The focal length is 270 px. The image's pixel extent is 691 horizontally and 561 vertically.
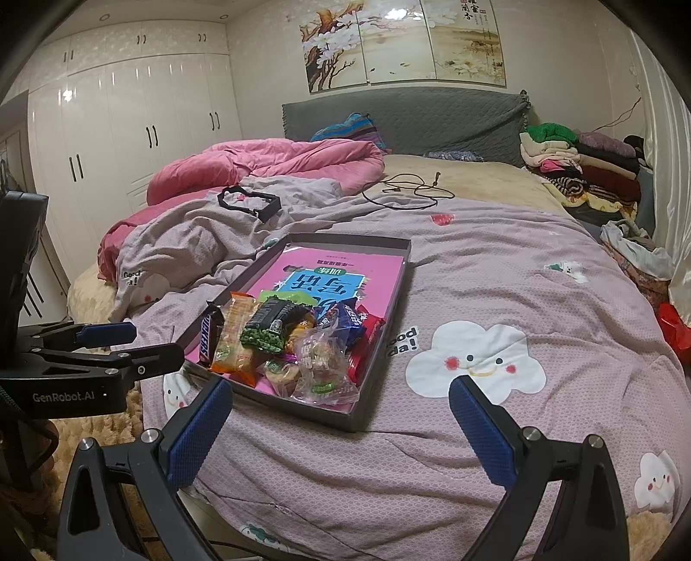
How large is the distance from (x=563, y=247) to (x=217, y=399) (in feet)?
1.93

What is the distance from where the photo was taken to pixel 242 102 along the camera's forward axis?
2.20 m

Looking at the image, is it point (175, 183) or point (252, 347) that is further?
point (175, 183)

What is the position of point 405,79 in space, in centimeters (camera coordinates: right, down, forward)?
(53.2, -188.8, 160.6)

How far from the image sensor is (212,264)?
470 millimetres

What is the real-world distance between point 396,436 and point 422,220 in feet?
1.55

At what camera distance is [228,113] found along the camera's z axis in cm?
220.4

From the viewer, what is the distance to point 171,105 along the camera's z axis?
155.8 cm

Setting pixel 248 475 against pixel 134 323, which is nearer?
pixel 248 475

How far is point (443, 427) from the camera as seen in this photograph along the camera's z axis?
0.19 metres

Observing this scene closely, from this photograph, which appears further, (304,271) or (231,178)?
(231,178)

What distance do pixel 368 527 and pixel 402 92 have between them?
2.37m

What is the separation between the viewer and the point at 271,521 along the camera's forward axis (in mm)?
179

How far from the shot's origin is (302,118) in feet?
6.58

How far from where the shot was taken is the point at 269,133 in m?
2.36

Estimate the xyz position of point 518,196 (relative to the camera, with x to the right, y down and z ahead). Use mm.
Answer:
(629, -376, 738)

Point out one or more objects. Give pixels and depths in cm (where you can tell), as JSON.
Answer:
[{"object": "mauve cloud-print cover", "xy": [474, 363], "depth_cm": 23.8}, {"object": "box", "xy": [388, 297]}]

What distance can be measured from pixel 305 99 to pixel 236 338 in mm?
2696
